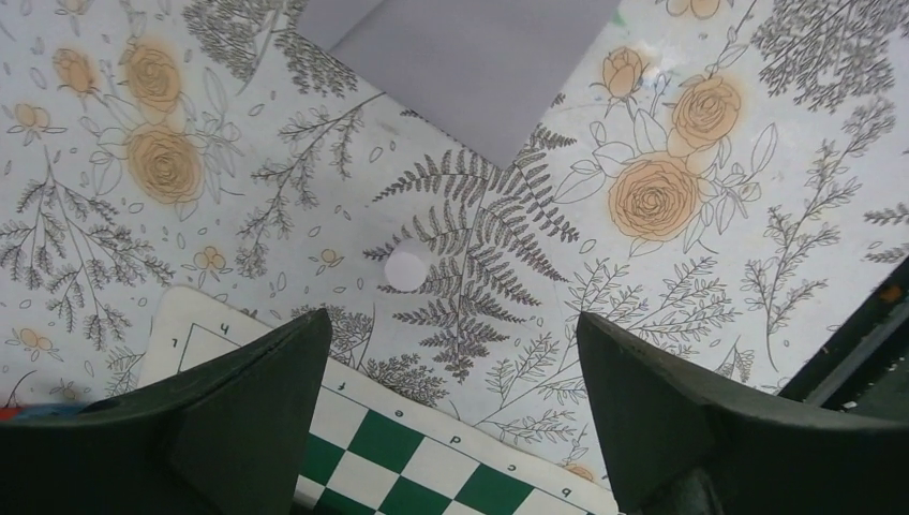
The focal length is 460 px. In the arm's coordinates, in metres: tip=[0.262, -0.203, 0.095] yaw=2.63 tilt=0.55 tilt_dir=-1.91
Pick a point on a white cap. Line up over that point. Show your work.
White cap: pixel (408, 260)
Spot straight below the gripper: (470, 247)
Offset right in the image ≈ -0.026 m
Offset up in the image ≈ -0.002 m
Image right, in the arm's axes = (cos(yaw), sin(yaw)) = (cos(2.63), sin(2.63)) = (-0.872, 0.490)
Image up, in the arm's axes = (-sin(yaw), cos(yaw)) = (-0.490, -0.872)
Move = offset right × image right + offset up × image up = -0.026 × (-0.872, 0.490) + (-0.002) × (-0.490, -0.872) = (0.024, -0.011) m
Goal = tip + move = (0.262, -0.203) + (0.024, -0.011) = (0.286, -0.214) m
Distance to move = √(0.024² + (-0.011)²) = 0.026 m
Lined up before the move (within 0.02 m)? 0.026 ≥ 0.02, so no
